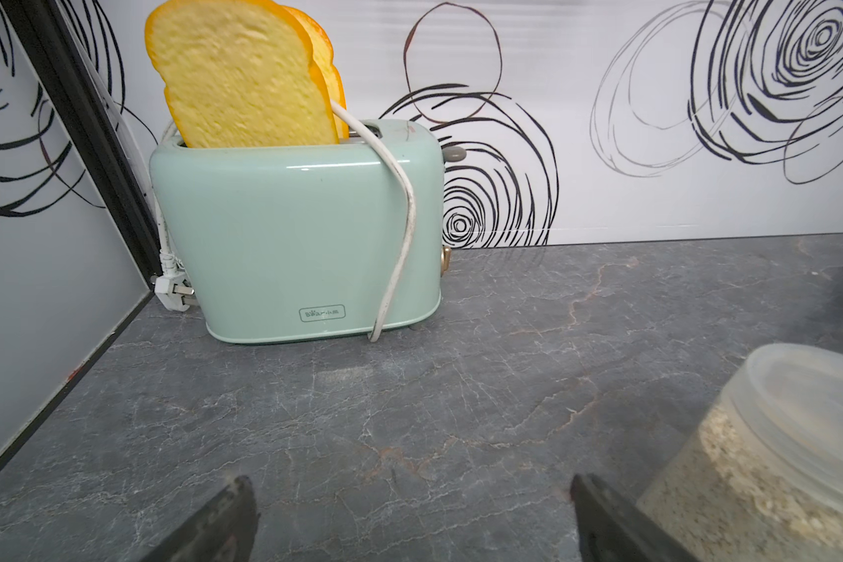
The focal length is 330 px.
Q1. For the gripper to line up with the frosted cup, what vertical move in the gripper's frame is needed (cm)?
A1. down by 2.8 centimetres

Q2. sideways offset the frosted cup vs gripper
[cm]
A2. right by 13.4 centimetres

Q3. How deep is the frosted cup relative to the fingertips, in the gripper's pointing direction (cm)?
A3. 1.7 centimetres

